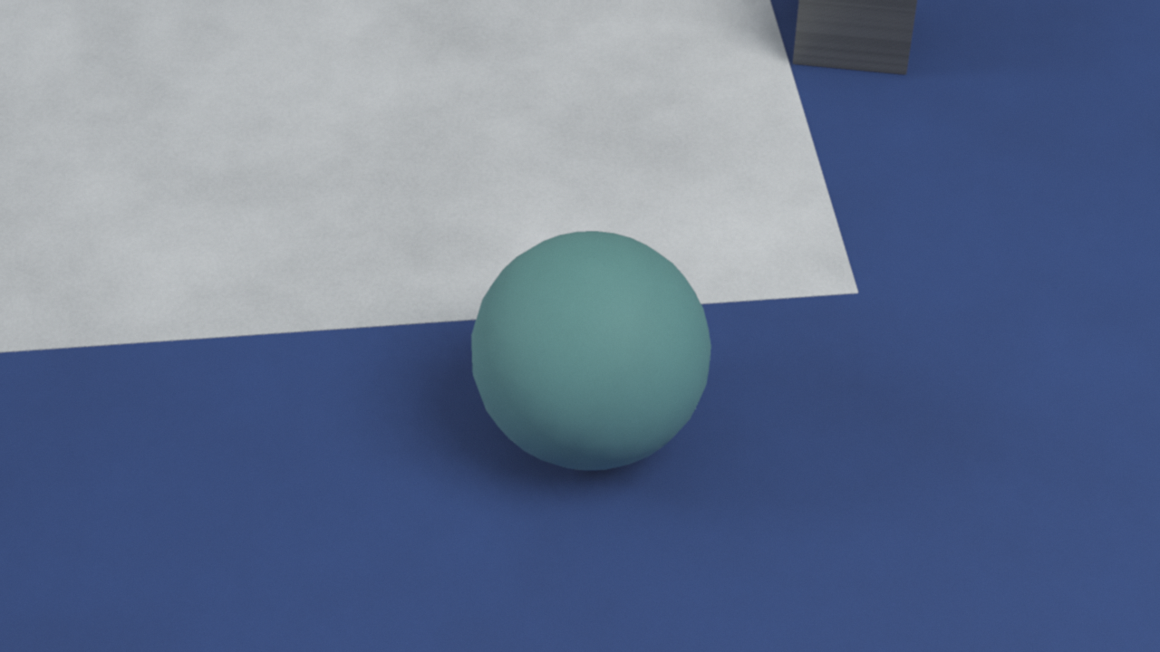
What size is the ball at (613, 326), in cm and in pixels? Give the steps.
Physical size: about 5.5 cm
Endpoints: (506, 435), (674, 266)
Size in the image = sqrt((674 - 506)^2 + (435 - 266)^2) = 238 px
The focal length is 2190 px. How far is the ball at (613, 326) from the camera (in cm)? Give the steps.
Depth = focal length * physical size / size in the image = 2190 * 5.5 / 238 = 50.6 cm
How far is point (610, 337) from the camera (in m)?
0.493
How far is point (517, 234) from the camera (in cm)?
59.3
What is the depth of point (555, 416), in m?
0.498
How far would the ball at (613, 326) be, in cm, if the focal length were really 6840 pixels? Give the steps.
Depth = focal length * physical size / size in the image = 6840 * 5.5 / 238 = 158.1 cm
